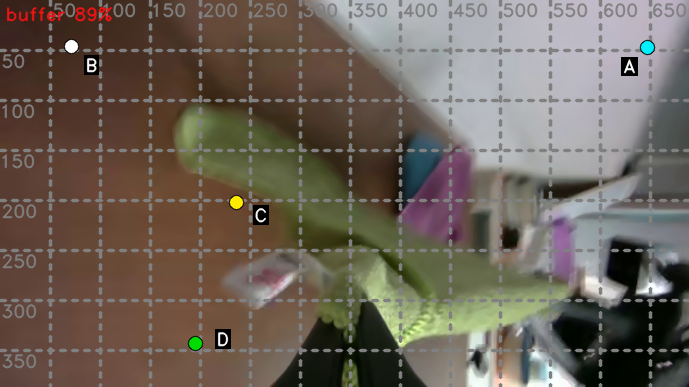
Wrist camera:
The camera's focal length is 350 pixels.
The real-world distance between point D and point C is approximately 11.4 cm.
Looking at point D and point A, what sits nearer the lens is point D.
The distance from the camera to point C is 29.8 cm.
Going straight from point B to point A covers 70.4 cm.
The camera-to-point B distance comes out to 20.1 cm.
